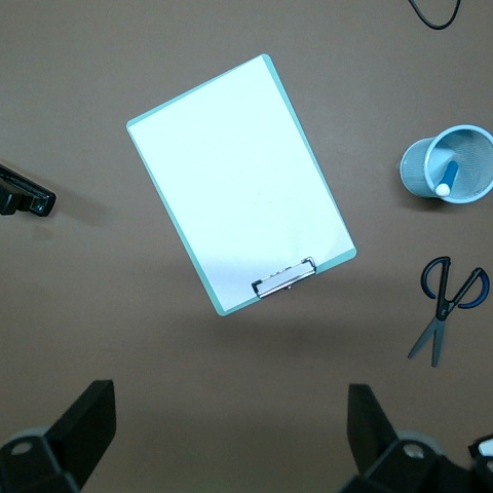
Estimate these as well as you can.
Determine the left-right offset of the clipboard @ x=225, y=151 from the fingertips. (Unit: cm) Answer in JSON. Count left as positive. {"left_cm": 3.5}
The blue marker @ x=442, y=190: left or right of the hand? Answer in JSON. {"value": "right"}
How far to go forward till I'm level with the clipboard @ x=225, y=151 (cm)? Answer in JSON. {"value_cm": 41.4}
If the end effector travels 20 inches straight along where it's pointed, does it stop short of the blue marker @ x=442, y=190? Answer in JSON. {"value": false}
